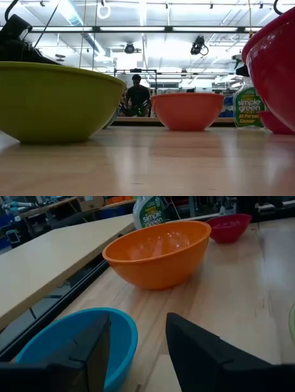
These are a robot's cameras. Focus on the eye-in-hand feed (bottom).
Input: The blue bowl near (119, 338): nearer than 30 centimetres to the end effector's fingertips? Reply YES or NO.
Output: YES
